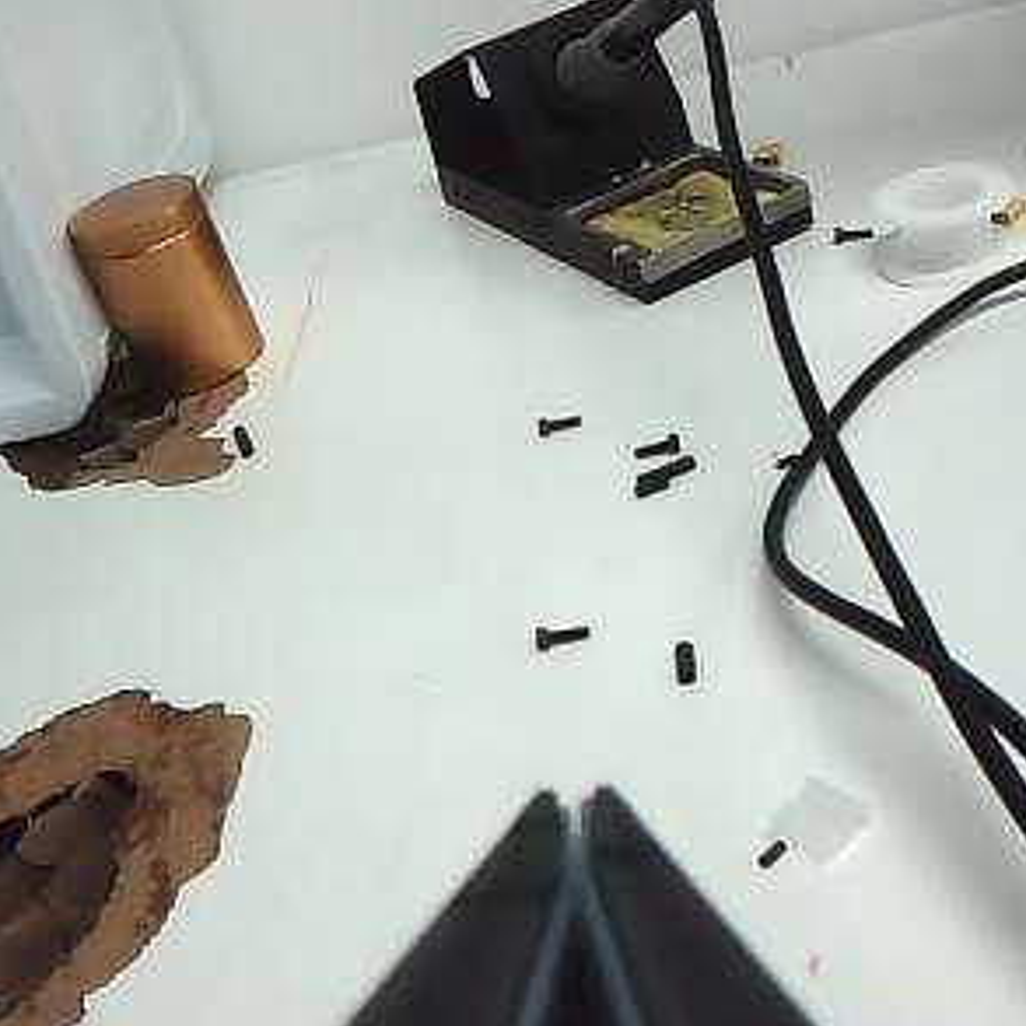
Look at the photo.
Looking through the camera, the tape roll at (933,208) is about 51.0 centimeters away.
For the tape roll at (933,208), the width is 4.0 centimeters.
